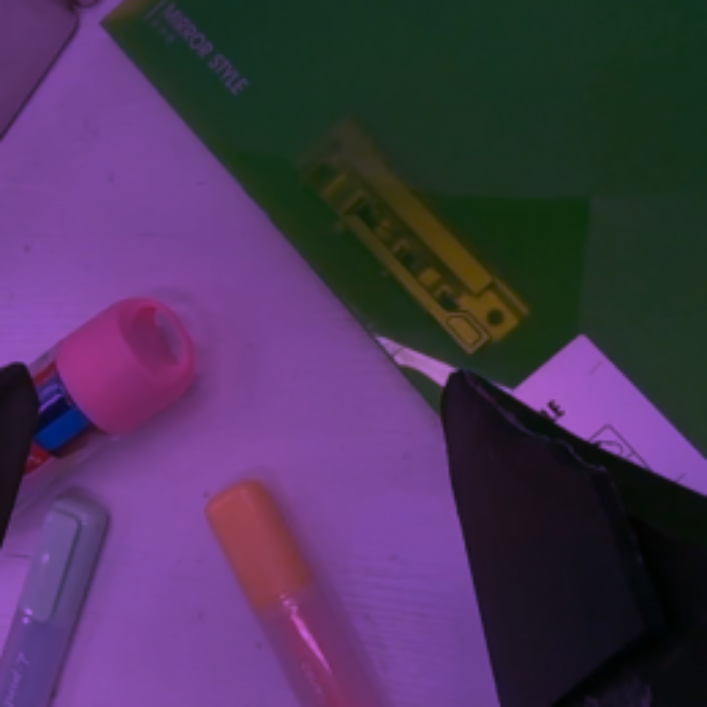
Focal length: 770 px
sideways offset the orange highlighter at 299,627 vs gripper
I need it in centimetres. right: 1.6
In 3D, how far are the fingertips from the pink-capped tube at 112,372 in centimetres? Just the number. 12.4
